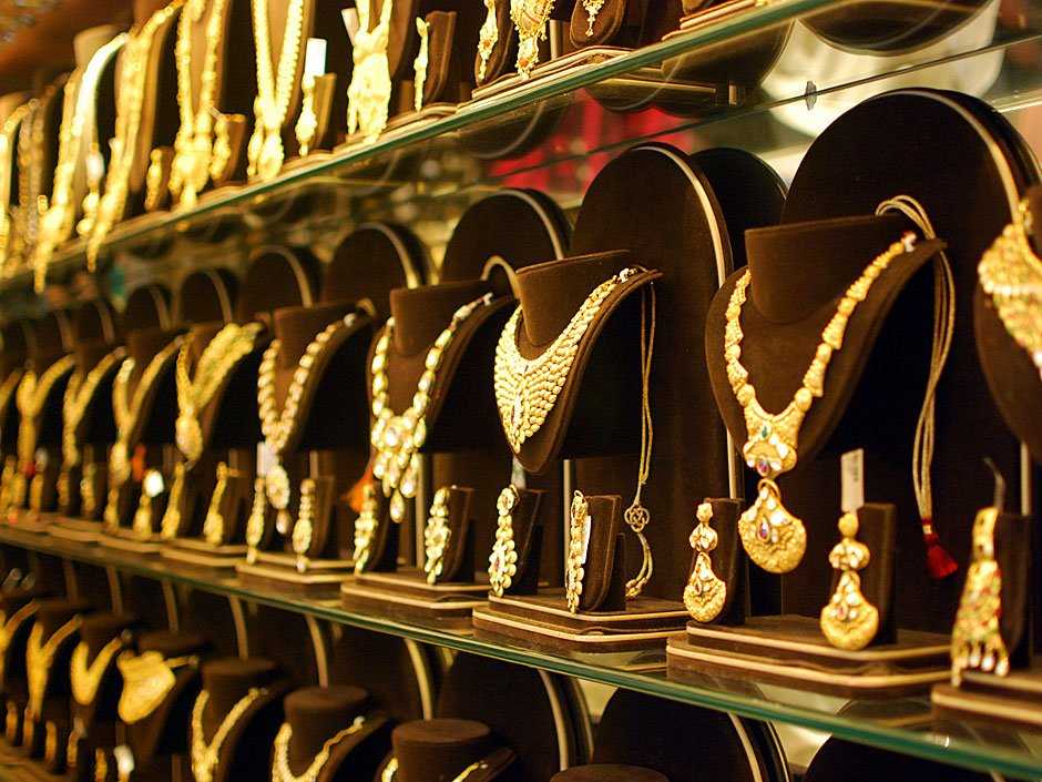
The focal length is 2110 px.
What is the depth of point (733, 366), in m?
1.131
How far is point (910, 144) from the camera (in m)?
1.159
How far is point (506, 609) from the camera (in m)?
1.294
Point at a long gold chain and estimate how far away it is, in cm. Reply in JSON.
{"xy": [411, 420], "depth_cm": 142.8}
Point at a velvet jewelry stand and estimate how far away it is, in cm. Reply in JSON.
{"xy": [612, 379], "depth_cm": 128.6}
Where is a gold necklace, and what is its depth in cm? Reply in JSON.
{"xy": [784, 427], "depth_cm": 109.4}
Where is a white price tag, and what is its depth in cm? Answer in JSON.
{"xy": [852, 480], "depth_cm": 117.2}
